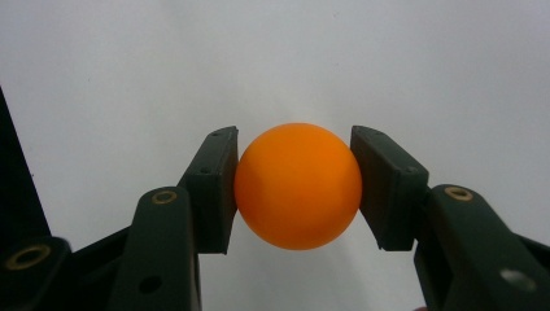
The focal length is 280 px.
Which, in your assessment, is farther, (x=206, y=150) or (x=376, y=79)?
(x=376, y=79)

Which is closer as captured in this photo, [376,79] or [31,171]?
[376,79]

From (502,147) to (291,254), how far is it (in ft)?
0.471

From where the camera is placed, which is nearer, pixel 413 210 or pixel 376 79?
pixel 413 210

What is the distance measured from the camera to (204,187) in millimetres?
77

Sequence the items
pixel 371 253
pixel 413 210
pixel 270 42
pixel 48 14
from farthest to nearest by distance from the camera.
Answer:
pixel 48 14
pixel 270 42
pixel 371 253
pixel 413 210

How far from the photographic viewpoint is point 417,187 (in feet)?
0.248

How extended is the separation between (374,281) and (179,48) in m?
0.203

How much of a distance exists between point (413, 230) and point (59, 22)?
0.278m

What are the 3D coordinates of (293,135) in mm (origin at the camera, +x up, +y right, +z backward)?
(7, 7, -96)

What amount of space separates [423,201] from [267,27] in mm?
161

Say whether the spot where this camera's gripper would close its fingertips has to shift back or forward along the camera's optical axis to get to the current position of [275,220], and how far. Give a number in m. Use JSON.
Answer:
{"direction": "back", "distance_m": 0.024}

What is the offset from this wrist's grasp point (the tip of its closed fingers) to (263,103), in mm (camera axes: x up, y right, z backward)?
(42, -16, -77)

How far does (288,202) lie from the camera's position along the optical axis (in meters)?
0.087

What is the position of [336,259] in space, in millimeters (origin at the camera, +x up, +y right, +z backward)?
(-65, 38, -174)

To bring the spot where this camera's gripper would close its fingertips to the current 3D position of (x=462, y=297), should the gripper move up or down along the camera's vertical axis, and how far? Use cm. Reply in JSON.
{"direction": "down", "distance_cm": 2.1}

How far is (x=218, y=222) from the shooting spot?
8.0cm

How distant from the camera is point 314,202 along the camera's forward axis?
3.41 inches

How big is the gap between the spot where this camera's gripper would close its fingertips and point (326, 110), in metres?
0.083

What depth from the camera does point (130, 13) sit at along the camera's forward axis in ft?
0.689

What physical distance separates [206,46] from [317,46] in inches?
3.04

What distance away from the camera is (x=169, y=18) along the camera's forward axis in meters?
0.205

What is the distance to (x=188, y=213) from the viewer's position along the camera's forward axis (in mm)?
68

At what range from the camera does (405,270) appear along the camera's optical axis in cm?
16.8

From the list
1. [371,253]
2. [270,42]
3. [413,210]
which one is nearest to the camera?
[413,210]

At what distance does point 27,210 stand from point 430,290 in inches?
10.27

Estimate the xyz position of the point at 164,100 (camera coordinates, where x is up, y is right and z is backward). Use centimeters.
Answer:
(3.9, -7.8, -19.9)
